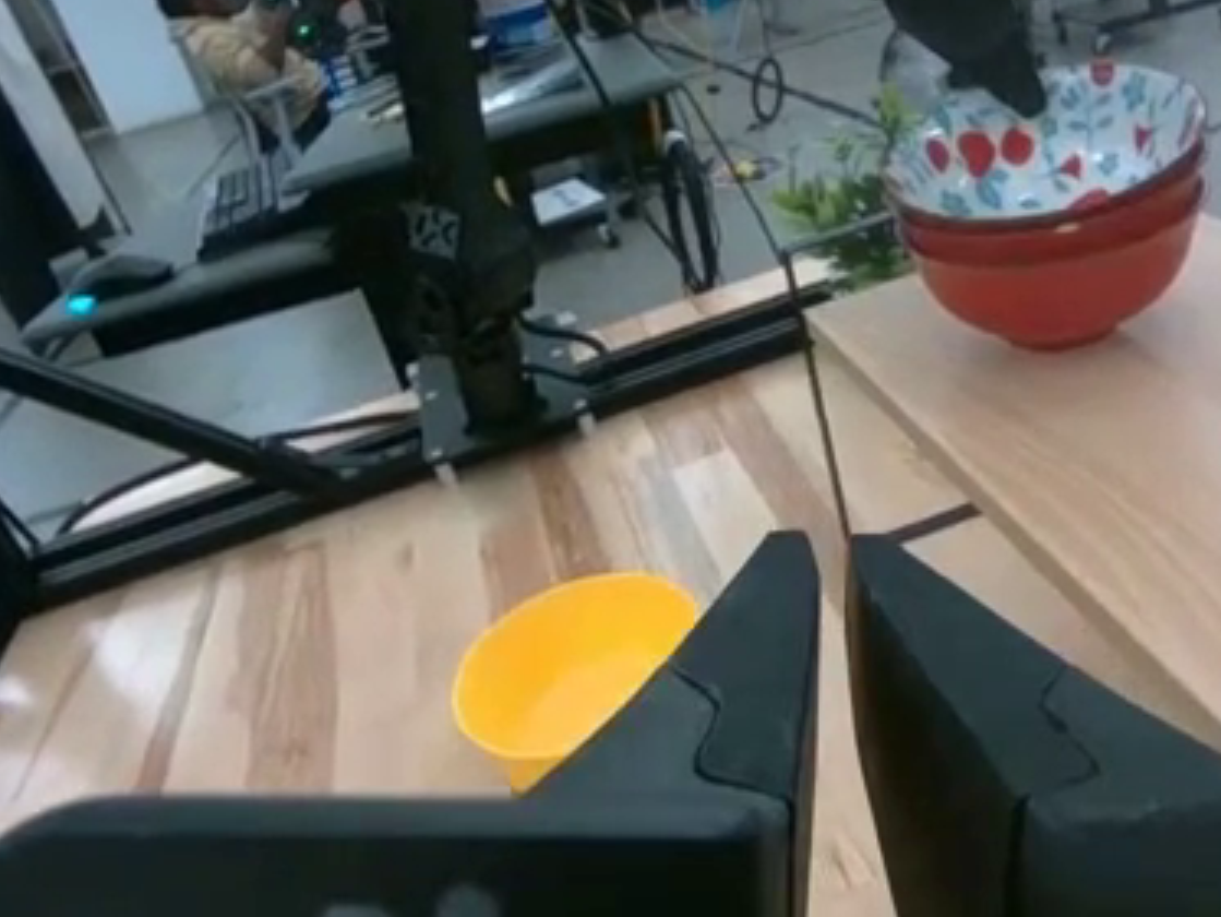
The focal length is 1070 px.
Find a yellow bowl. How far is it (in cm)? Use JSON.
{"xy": [571, 653], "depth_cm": 51.9}
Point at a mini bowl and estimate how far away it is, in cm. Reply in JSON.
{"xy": [1042, 302], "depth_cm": 39.9}
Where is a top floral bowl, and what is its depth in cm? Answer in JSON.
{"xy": [986, 165], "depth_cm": 45.8}
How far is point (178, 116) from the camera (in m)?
4.94
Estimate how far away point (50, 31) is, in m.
4.66
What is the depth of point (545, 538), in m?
0.67
